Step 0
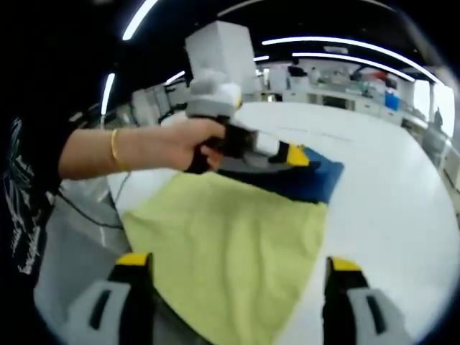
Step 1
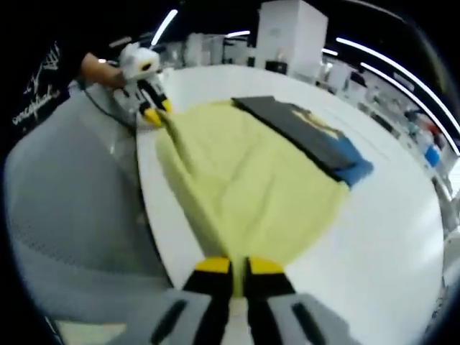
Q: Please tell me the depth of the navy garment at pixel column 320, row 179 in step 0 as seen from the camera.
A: The depth is 24.8 cm.
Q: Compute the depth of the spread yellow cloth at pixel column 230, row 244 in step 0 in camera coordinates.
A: Approximately 19.4 cm.
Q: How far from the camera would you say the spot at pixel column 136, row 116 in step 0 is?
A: 406.8 cm, roughly.
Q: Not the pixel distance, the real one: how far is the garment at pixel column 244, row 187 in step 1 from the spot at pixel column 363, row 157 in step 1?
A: 29.9 cm or so.
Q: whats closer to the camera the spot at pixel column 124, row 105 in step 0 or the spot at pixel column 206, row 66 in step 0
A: The nearer one is the spot at pixel column 206, row 66 in step 0.
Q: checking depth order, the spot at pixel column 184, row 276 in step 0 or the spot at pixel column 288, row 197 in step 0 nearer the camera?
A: The spot at pixel column 184, row 276 in step 0 is the nearer one.
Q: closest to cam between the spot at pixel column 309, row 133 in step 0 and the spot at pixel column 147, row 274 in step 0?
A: The spot at pixel column 147, row 274 in step 0 is nearer.
